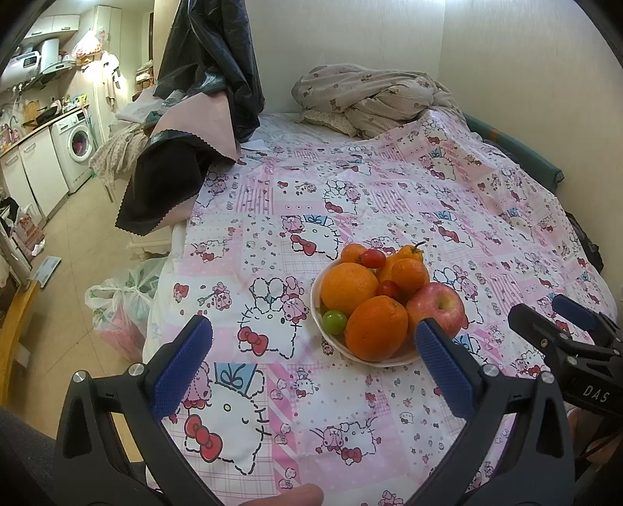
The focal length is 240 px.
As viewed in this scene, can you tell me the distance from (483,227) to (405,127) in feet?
1.764

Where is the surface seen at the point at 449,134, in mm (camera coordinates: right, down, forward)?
(510, -427, 717)

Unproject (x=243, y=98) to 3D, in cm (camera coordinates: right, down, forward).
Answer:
(-21.9, -47.5, 62.7)

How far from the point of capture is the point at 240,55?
615mm

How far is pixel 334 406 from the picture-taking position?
0.768 feet

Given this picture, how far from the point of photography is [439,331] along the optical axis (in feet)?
0.290

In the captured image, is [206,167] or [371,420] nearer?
[371,420]

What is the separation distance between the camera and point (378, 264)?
0.336 m

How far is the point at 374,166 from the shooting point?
28.67 inches

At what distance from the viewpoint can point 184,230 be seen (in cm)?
43.2

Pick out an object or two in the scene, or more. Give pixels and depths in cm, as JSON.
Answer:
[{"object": "green grape", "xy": [334, 321], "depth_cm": 28.9}, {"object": "crumpled blanket", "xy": [374, 97], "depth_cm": 89.2}, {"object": "orange pear-shaped fruit", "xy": [411, 251], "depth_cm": 31.7}, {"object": "white bowl", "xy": [384, 360], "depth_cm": 26.7}, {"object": "red apple", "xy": [438, 308], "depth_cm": 25.7}, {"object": "pink patterned bedspread", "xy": [389, 195], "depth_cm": 60.1}]

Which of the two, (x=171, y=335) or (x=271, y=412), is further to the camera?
(x=171, y=335)

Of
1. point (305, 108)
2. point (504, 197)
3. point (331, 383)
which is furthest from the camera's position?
point (305, 108)

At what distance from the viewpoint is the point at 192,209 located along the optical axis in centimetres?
44.9

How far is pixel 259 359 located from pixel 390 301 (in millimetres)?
172

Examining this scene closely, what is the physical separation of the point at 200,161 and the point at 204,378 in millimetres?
432

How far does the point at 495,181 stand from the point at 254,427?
35.34 inches

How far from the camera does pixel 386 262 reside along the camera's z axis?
0.338 m
